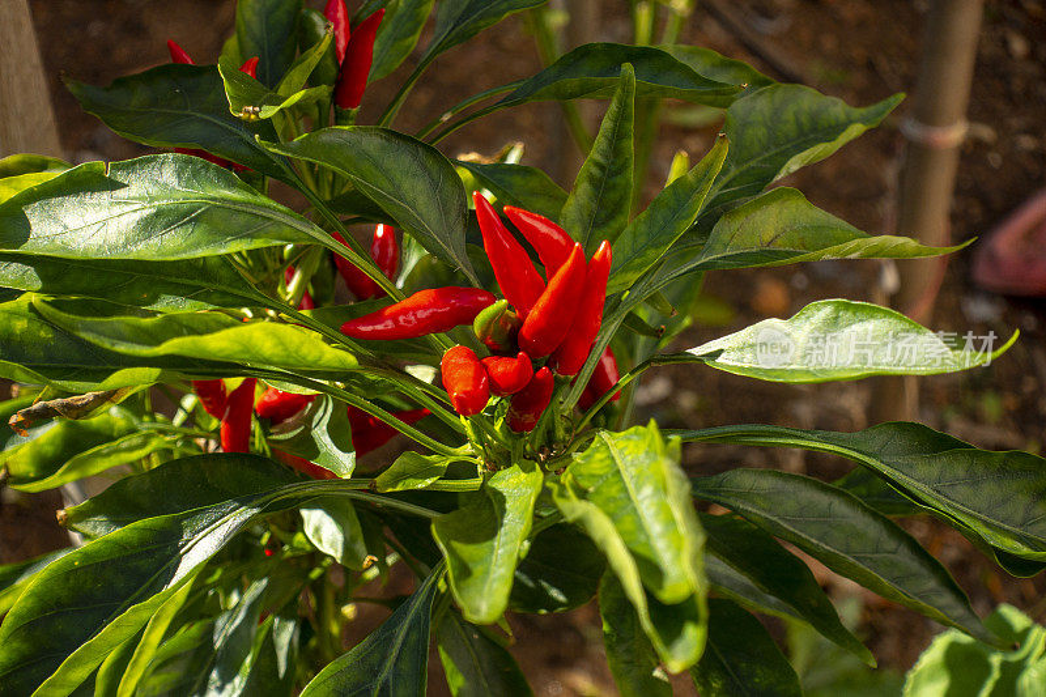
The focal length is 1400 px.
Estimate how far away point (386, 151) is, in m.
0.413
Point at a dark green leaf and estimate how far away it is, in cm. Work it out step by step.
Location: (845, 540)
Opposite edges: (698, 477), (994, 640)
Size in the image = √((994 - 698)² + (640 - 477)²) = 338 px
True size ≈ 10.1 cm
Depth = focal length · true size / size in the image = 1400 · 10.1 / 338 = 41.8 cm
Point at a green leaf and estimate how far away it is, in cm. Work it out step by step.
Location: (842, 347)
Opposite edges: (688, 352), (1015, 339)
Size in the image = √((1015 - 688)² + (352 - 339)²) = 327 px
True size ≈ 9.1 cm
Depth = focal length · true size / size in the image = 1400 · 9.1 / 327 = 39.0 cm
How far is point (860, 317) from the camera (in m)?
0.393
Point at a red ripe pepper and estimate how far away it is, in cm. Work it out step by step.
Location: (421, 314)
Opposite edges: (341, 332), (493, 297)
Size in the image = √((493 - 341)² + (332 - 297)²) = 156 px
True size ≈ 4.7 cm
Depth = focal length · true size / size in the image = 1400 · 4.7 / 156 = 42.2 cm
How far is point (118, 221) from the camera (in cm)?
39.4
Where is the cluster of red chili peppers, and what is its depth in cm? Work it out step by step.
Location: (511, 321)
Opposite edges: (347, 334), (606, 289)
Size in the image = √((606 - 347)² + (334 - 289)²) = 263 px
True size ≈ 7.7 cm
Depth = focal length · true size / size in the image = 1400 · 7.7 / 263 = 41.0 cm
